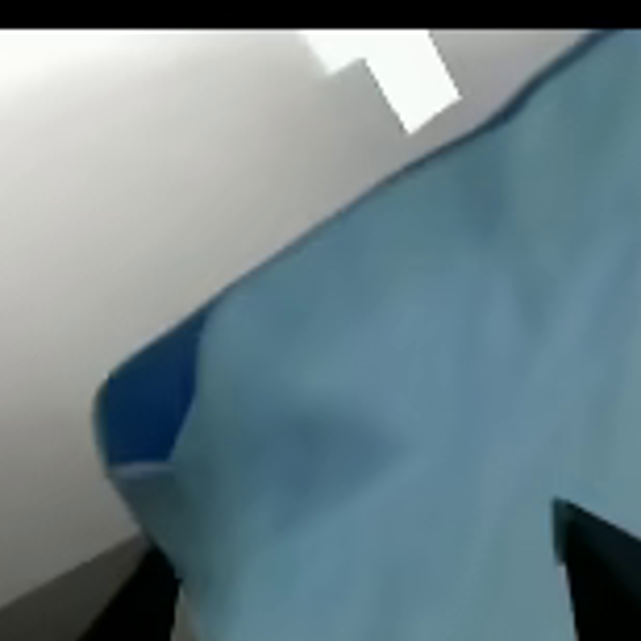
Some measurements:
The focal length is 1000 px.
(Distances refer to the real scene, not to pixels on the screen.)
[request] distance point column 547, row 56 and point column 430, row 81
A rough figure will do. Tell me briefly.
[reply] I'd say 3 centimetres.
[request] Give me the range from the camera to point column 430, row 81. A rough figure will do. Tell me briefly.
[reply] Roughly 21 centimetres from the viewpoint.
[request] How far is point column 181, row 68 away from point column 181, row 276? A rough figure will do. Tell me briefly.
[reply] Just about 4 centimetres.
